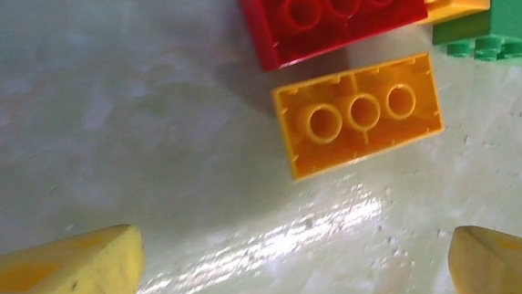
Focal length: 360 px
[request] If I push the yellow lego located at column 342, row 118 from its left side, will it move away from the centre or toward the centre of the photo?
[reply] Away from the centre
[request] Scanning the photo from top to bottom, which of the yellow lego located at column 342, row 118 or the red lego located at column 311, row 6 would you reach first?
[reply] The red lego
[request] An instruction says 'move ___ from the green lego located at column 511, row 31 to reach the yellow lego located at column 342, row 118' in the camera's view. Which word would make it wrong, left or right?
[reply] Right
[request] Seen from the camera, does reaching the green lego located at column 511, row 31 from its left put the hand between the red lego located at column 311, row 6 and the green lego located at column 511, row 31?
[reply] Yes
